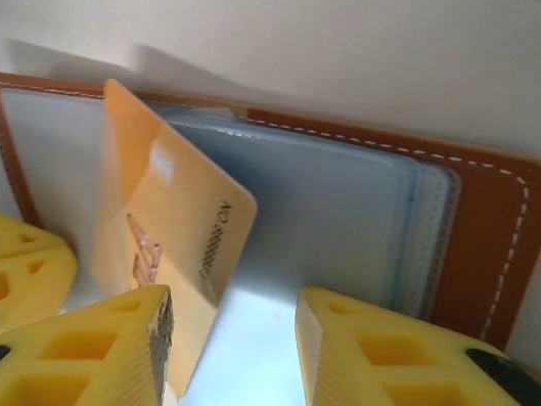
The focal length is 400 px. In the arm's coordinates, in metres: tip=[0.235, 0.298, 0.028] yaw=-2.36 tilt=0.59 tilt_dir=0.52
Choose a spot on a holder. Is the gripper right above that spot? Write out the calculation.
Holder: at (497, 222)
Where the gripper would land: (258, 281)
Offset right in the image ≈ 0.047 m
Offset up in the image ≈ 0.028 m
Image right, in the arm's axes = (cos(yaw), sin(yaw)) = (cos(-2.36), sin(-2.36)) = (-0.710, -0.704)
Image up, in the arm's axes = (-sin(yaw), cos(yaw)) = (0.704, -0.710)
Move = offset right * image right + offset up * image up = 0.047 * (-0.710, -0.704) + 0.028 * (0.704, -0.710) = (-0.014, -0.053) m
Goal = tip + move = (0.235, 0.298) + (-0.014, -0.053) = (0.221, 0.245) m
Length of the move = sqrt((-0.014)^2 + (-0.053)^2) = 0.055 m
Lined up (within 0.02 m)? 0.055 >= 0.02, so no
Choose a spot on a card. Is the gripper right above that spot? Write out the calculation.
Card: at (170, 222)
Where the gripper would land: (258, 281)
Offset right in the image ≈ -0.019 m
Offset up in the image ≈ 0.015 m
Image right, in the arm's axes = (cos(yaw), sin(yaw)) = (cos(-2.36), sin(-2.36)) = (-0.710, -0.704)
Image up, in the arm's axes = (-sin(yaw), cos(yaw)) = (0.704, -0.710)
Move = offset right * image right + offset up * image up = -0.019 * (-0.710, -0.704) + 0.015 * (0.704, -0.710) = (0.024, 0.003) m
Goal = tip + move = (0.235, 0.298) + (0.024, 0.003) = (0.259, 0.301) m
Length of the move = sqrt(0.024^2 + 0.003^2) = 0.024 m
Lined up (within 0.02 m)? 0.024 >= 0.02, so no
